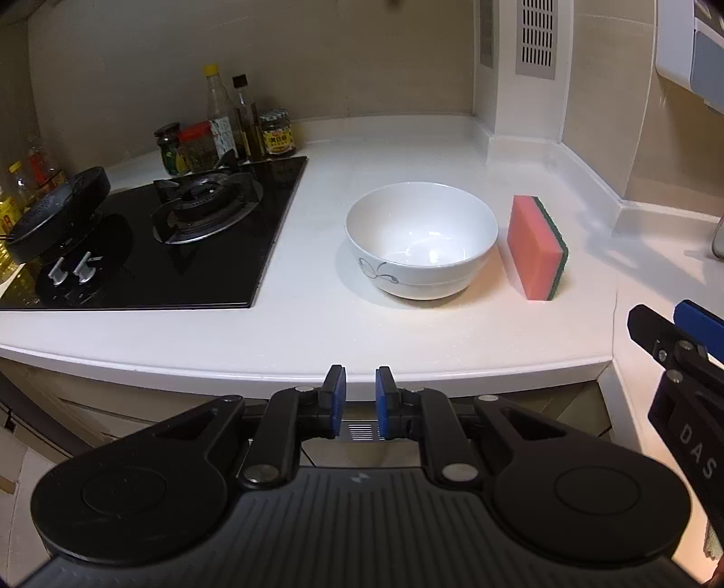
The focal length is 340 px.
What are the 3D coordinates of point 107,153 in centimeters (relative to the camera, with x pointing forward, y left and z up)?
(67.4, 70.5, 39.8)

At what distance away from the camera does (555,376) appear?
28.4cm

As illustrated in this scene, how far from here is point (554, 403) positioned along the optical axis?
0.375 meters

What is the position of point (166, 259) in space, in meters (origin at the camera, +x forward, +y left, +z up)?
(0.432, 0.286, 0.054)

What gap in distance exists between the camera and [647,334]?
0.116 meters

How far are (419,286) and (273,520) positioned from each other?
266 millimetres

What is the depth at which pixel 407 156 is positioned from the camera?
1.999 feet

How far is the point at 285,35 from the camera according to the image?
0.522 meters

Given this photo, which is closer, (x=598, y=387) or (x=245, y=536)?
(x=245, y=536)

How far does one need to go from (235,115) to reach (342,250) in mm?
427

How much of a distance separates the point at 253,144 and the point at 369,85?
0.887ft

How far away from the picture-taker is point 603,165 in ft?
1.335

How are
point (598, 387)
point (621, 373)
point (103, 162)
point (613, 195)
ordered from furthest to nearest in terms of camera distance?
1. point (103, 162)
2. point (613, 195)
3. point (598, 387)
4. point (621, 373)

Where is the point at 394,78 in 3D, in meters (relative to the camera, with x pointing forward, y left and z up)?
(0.596, -0.065, 0.455)

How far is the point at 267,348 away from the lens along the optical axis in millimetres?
321

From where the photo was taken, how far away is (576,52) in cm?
38.3

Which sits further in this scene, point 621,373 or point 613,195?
point 613,195

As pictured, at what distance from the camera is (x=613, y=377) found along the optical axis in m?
0.265

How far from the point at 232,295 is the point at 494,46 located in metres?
0.579

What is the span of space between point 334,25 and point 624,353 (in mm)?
723

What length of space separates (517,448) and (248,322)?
321 mm

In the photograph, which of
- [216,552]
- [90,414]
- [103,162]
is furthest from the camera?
[103,162]

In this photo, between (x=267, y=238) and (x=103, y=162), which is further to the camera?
(x=103, y=162)
